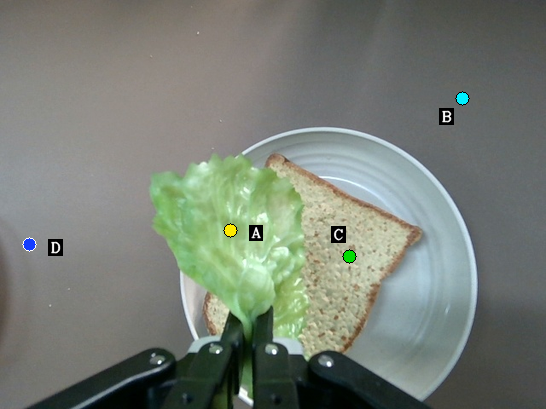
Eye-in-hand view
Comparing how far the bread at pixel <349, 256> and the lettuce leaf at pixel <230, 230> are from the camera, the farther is the bread.
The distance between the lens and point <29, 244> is 339 mm.
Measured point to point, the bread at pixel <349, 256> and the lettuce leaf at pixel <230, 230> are 102 mm apart.
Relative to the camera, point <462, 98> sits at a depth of 233 mm.
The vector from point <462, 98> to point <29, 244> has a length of 419 mm.
